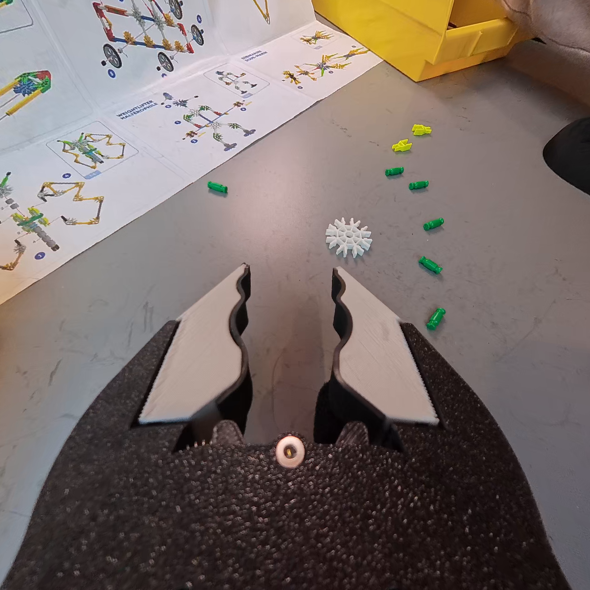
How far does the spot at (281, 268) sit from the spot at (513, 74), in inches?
Roughly 18.6 inches in a straight line.
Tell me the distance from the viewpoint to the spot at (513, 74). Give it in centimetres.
Maybe 35.8 centimetres.
